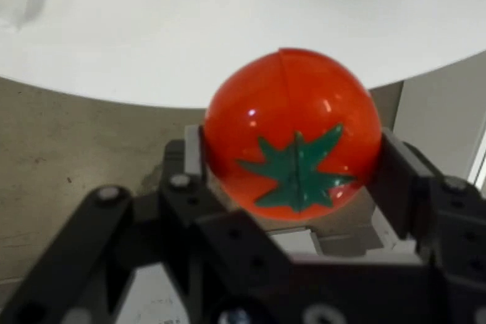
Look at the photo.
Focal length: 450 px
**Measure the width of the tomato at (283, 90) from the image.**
0.056 m or so.

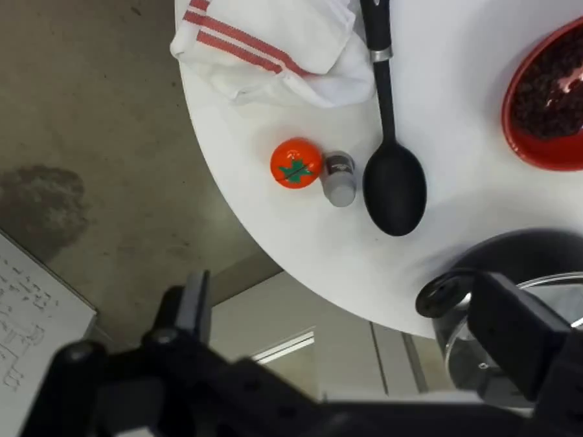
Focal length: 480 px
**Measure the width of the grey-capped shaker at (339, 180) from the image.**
0.038 m or so.

